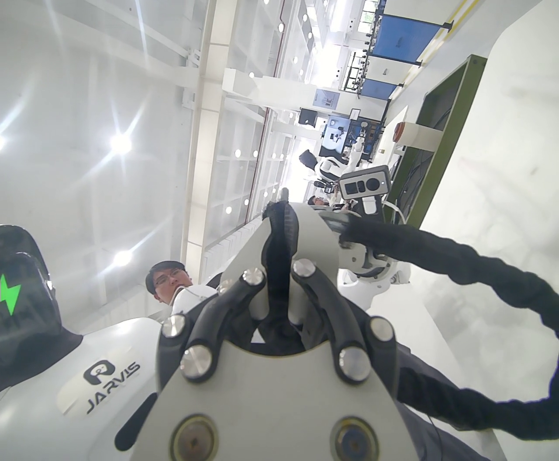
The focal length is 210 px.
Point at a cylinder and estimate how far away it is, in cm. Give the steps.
Pixel: (412, 135)
Edge pixels: (415, 147), (419, 125)
Size in pixels = √((419 - 415)² + (147 - 125)²) = 22 px
Physical size ≈ 7.5 cm
Distance from the camera = focal length × physical size / size in pixels = 210 × 7.5 / 22 = 71.6 cm
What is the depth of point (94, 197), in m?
2.953
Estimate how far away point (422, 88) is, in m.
3.297
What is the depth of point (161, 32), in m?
2.996
